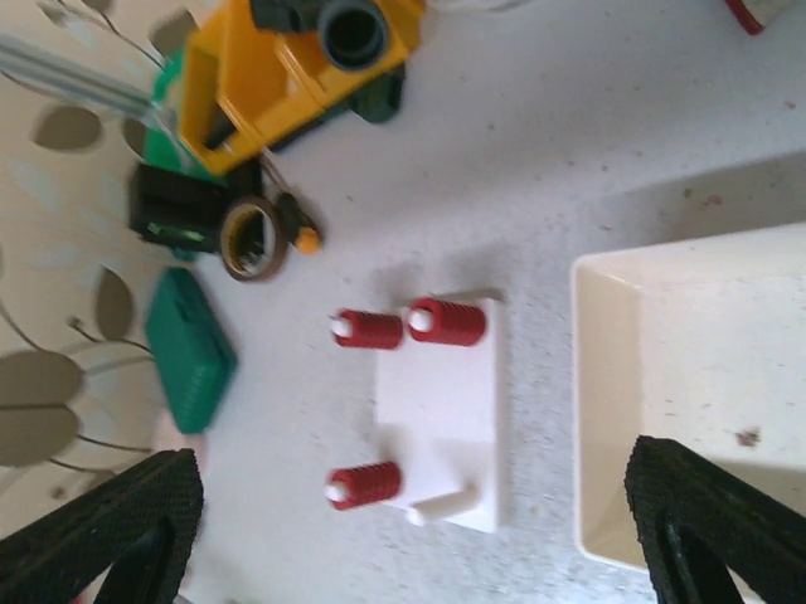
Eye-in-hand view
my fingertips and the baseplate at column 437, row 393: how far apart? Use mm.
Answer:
281 millimetres
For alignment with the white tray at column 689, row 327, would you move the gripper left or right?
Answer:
right
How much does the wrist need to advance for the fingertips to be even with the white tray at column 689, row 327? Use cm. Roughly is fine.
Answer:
17 centimetres
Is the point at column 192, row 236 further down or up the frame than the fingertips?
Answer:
up
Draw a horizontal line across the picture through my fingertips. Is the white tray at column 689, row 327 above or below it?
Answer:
above
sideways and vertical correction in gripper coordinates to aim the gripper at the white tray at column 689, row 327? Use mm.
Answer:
157 millimetres right, 63 millimetres down
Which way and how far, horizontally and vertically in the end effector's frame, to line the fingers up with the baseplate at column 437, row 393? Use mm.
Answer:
24 millimetres right, 159 millimetres down
